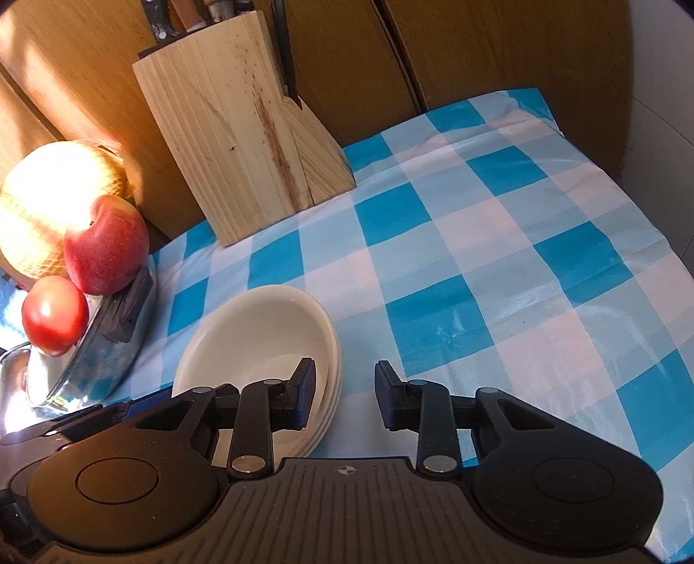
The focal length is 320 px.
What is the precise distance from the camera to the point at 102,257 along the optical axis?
20.4 cm

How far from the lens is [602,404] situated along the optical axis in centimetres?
12.5

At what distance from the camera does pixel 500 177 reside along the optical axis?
0.240 m

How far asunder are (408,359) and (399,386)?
9.0 centimetres

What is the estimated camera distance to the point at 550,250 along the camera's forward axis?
187 millimetres

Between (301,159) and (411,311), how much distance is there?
17.0cm

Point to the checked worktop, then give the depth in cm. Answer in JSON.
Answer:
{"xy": [499, 260], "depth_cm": 20.0}

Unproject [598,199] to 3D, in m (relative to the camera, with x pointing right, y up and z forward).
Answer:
(0.197, 0.073, 0.188)

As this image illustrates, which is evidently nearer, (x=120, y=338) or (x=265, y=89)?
(x=265, y=89)

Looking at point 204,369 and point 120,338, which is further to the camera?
point 120,338

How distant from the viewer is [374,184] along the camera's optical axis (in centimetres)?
29.6

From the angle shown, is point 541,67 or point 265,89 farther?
point 541,67

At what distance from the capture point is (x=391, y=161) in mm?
307

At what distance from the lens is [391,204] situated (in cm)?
27.2

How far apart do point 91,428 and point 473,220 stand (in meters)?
0.289

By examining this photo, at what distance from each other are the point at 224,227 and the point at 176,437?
291mm

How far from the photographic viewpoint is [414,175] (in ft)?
0.922

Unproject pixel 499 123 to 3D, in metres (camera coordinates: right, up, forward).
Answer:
(0.163, 0.179, 0.281)
